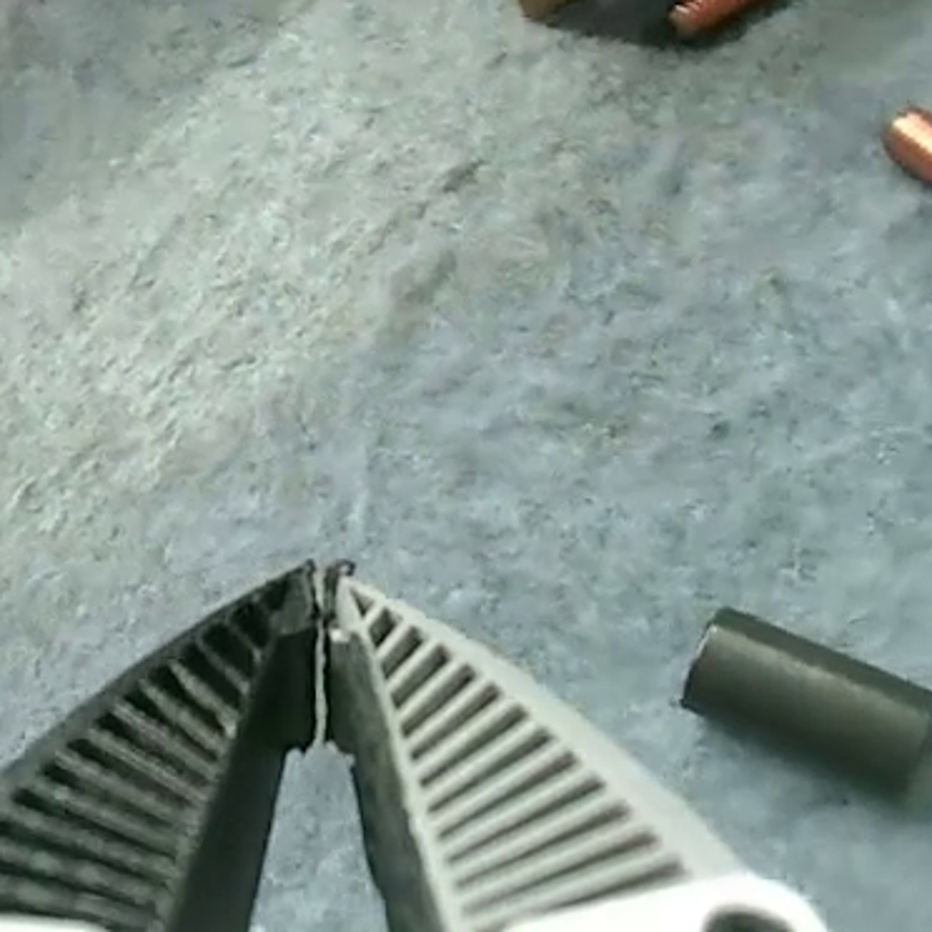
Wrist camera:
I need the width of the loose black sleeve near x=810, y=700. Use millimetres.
~16 millimetres
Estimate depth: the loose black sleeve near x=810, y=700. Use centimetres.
~17.0 centimetres
